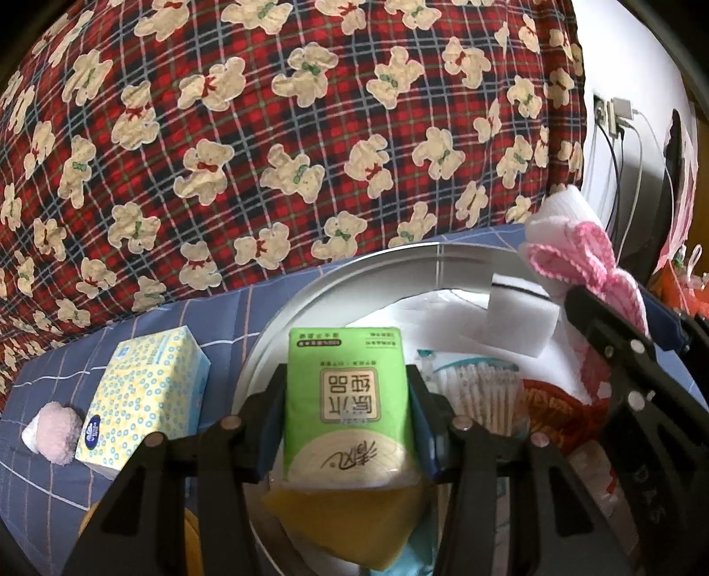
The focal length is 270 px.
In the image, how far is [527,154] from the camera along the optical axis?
0.32 m

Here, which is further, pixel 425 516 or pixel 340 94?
pixel 340 94

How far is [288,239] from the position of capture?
32.7 cm

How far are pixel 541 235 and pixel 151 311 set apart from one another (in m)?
0.42

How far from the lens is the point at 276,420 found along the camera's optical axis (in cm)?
8.9

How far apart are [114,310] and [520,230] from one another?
643 mm

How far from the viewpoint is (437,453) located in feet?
0.23

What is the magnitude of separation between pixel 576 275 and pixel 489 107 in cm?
31.8

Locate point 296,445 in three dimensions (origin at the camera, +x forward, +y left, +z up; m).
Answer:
(0.086, 0.018, -0.050)

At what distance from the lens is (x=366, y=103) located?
0.24 m

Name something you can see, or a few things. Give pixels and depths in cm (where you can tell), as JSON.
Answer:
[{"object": "round metal basin", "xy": [283, 328]}, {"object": "cotton swab pack", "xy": [479, 390], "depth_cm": 11.6}, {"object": "yellow-blue tissue box", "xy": [142, 398], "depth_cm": 13.9}, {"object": "green tissue pack", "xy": [348, 398], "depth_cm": 9.7}, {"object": "cloth", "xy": [571, 247], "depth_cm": 9.1}, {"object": "white sponge block", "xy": [523, 319], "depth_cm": 17.1}]

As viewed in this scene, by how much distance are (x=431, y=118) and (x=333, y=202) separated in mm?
167

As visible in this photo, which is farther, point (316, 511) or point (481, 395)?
point (481, 395)

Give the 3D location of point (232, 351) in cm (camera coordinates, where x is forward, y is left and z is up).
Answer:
(24.4, 11.1, -4.7)

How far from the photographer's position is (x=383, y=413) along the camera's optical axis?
93 millimetres

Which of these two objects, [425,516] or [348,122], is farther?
[348,122]

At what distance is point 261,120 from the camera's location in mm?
224

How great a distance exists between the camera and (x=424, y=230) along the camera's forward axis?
1.208ft
